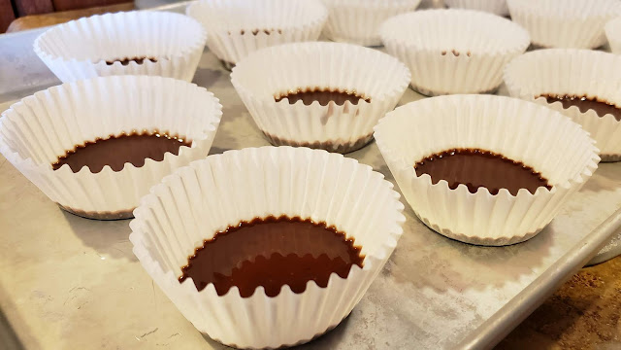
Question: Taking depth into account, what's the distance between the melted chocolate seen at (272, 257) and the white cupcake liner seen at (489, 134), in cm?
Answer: Around 10.0 cm.

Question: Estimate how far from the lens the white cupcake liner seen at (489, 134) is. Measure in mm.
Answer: Around 312 mm.

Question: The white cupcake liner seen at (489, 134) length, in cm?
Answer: Around 6.9 cm.

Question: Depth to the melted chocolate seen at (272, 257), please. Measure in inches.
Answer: Around 10.1 in.

